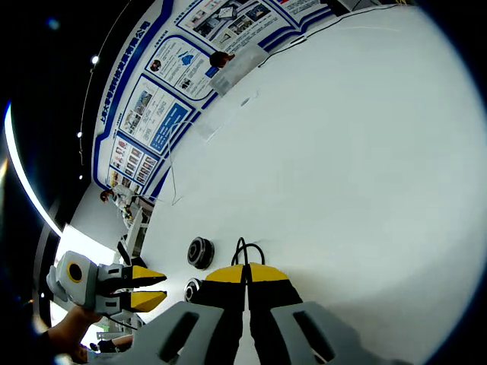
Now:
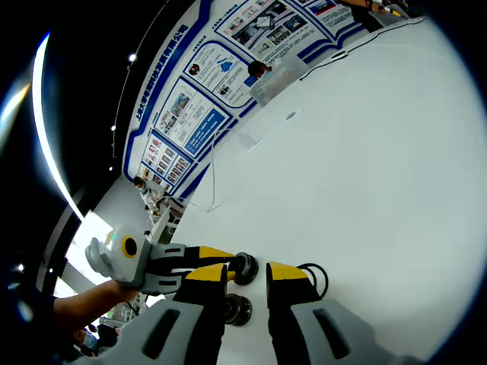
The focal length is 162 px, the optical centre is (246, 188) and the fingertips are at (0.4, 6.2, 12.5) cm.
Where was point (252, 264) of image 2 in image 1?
[206, 247]
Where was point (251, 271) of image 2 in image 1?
[207, 254]
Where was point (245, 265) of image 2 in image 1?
[200, 248]
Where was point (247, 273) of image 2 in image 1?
[203, 256]
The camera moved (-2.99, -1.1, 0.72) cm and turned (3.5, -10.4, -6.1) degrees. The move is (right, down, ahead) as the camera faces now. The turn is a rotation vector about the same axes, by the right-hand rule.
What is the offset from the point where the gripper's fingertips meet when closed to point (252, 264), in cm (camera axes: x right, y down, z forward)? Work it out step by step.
Match in image 1: (206, 247)
Lens distortion: too large to triangulate
Depth ≈ 18.4 cm
Right of the camera ≈ 0.6 cm
Down from the camera ≈ 9.4 cm
From the fingertips = (right, down, depth) − fingertips = (0.6, 9.4, 18.4) − (0.4, 6.2, 12.5) = (0.2, 3.2, 5.9) cm
Is that point where the fingertips would close? no
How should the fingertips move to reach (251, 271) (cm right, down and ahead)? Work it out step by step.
Match in image 1: (207, 254)
Lens distortion: too large to triangulate
Depth ≈ 18.0 cm
Right of the camera ≈ 0.6 cm
Down from the camera ≈ 10.2 cm
From the fingertips = (right, down, depth) − fingertips = (0.6, 10.2, 18.0) − (0.4, 6.2, 12.5) = (0.2, 4.0, 5.5) cm
Is that point where the fingertips would close? no
